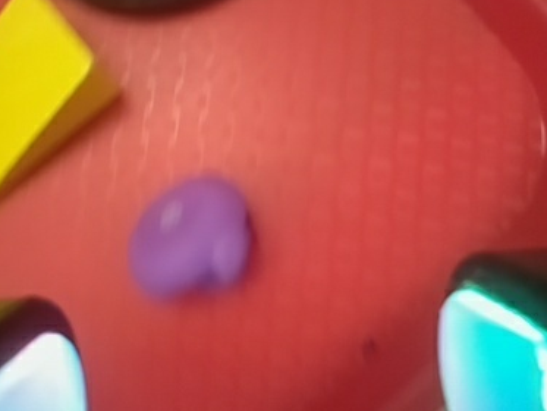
Q1. Point to a yellow wedge, then give the depth in meters.
A1. <12, 121>, 0.125 m

Q2. What's the distance from my viewpoint to pixel <404, 351> in meters?
A2. 0.139

